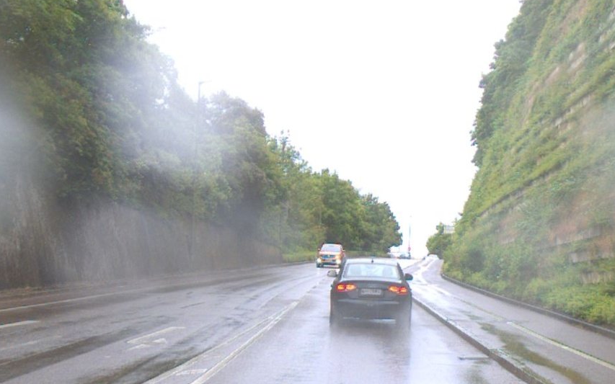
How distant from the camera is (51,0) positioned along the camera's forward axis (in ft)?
109

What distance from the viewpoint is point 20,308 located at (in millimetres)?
26310

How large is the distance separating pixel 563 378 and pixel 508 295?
21.9 m

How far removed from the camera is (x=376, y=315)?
78.2 feet

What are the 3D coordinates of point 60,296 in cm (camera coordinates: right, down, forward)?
(-651, 266, 3118)

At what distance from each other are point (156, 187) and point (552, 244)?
53.0 feet

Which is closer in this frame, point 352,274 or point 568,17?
point 352,274

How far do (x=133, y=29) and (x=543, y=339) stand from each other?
79.4 feet

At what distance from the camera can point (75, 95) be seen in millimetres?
35455

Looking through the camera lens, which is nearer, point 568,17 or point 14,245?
point 14,245

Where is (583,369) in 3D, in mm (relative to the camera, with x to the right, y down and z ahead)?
(3603, 2214, 14909)

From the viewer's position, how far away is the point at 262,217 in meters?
68.9

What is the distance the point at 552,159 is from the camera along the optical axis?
38198 millimetres

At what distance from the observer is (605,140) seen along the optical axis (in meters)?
32.2

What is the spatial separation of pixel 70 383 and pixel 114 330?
7835 millimetres

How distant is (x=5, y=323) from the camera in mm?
21978

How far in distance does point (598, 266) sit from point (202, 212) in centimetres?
2373

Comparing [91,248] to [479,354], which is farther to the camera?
[91,248]

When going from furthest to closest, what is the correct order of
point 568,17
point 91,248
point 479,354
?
point 568,17, point 91,248, point 479,354

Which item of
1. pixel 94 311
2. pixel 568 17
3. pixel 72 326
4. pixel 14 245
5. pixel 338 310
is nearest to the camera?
pixel 72 326

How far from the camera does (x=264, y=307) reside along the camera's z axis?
3025cm

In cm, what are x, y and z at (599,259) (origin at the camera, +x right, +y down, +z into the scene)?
(752, 164, 2957)

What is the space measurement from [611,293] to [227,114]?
37.0m
